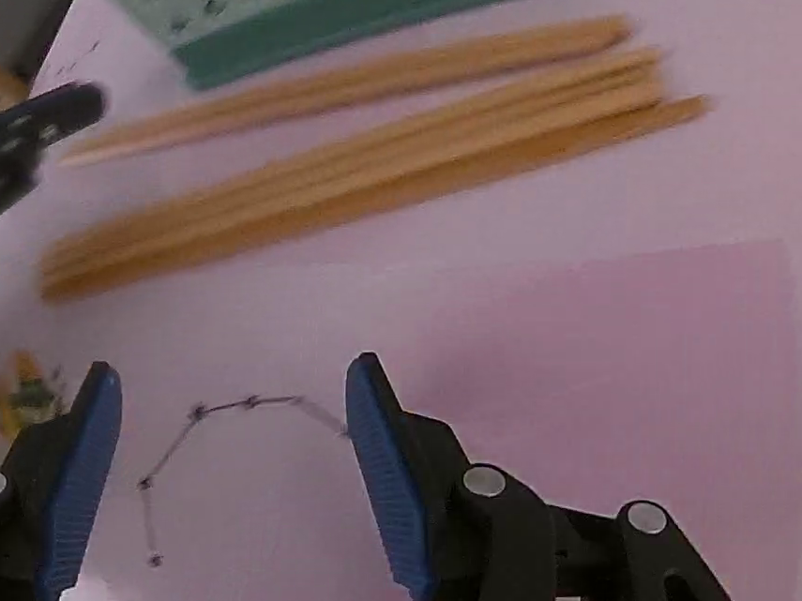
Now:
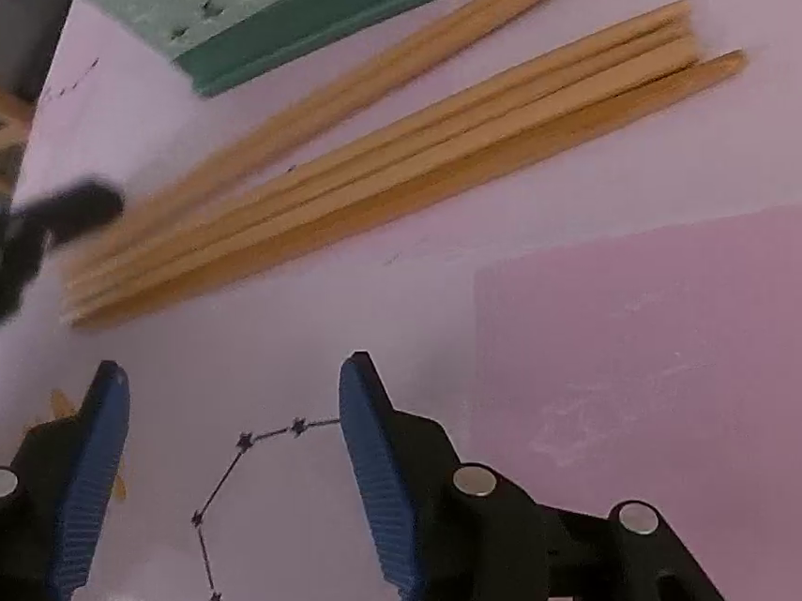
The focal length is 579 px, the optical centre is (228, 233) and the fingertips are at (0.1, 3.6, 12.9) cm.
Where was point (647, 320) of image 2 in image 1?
[585, 335]
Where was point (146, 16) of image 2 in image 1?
[151, 7]
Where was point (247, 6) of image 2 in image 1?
[246, 8]
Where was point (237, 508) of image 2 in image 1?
[187, 477]
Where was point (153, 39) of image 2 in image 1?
[154, 30]
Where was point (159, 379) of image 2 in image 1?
[126, 352]
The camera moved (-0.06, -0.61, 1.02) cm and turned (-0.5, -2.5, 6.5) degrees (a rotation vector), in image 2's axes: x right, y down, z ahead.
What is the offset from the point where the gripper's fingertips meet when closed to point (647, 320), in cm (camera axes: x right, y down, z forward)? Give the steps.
Match in image 1: (585, 335)
Lens distortion: too large to triangulate
Estimated depth ≈ 9.5 cm
Right of the camera ≈ 8.6 cm
Down from the camera ≈ 1.8 cm
From the fingertips = (right, down, depth) - fingertips = (8.6, 1.8, 9.5) - (0.1, 3.6, 12.9) = (8.5, -1.8, -3.4) cm
Between the fingers? no
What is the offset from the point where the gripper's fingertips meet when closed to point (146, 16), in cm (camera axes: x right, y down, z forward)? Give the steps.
Match in image 1: (151, 7)
Lens distortion: small
Corrected for the turn = (151, 7) rotated by (0.5, 2.5, -6.5) degrees = (151, 11)
Parallax in x = 151 - 146 = 5 px, too small to triangulate
Estimated depth ≈ 19.8 cm
Right of the camera ≈ -3.0 cm
Down from the camera ≈ -7.9 cm
From the fingertips = (right, down, depth) - fingertips = (-3.0, -7.9, 19.8) - (0.1, 3.6, 12.9) = (-3.1, -11.5, 6.9) cm
Between the fingers? no
